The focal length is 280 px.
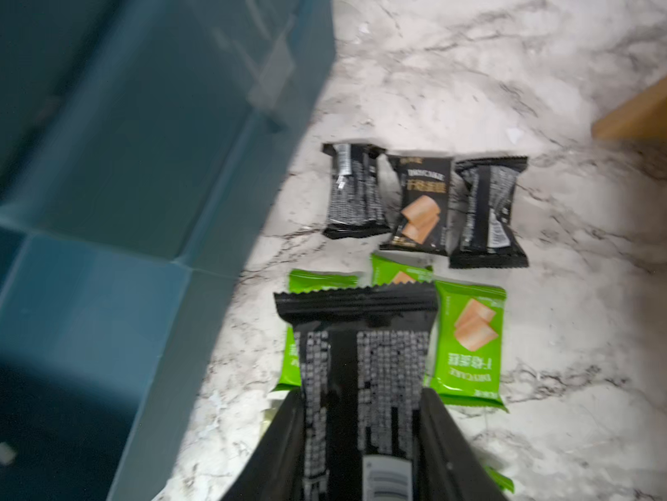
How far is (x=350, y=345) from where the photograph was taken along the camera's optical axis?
8.8cm

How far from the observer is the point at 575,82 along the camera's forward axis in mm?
230

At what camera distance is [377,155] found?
0.757 feet

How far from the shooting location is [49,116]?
87 millimetres

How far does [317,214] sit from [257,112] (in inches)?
3.36

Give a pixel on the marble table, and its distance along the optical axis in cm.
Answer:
(558, 107), 22.8 cm

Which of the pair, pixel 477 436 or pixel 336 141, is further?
pixel 336 141

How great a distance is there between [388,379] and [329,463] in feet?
0.09

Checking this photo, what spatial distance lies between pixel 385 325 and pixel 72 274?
275 mm

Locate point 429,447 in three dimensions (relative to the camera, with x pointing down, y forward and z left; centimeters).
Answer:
(4.8, 7.2, -2.5)

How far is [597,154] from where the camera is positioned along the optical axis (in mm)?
217

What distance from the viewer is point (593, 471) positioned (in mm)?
177

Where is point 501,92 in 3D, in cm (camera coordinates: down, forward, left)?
(-13.0, 23.6, -14.9)

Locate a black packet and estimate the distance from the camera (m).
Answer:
(361, 347), 0.087 m

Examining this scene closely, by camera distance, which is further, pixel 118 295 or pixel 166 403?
pixel 118 295

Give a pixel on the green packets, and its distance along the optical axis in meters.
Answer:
(470, 342), 0.189 meters

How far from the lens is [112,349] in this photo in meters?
0.23

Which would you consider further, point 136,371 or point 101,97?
point 136,371

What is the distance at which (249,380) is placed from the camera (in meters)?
0.21
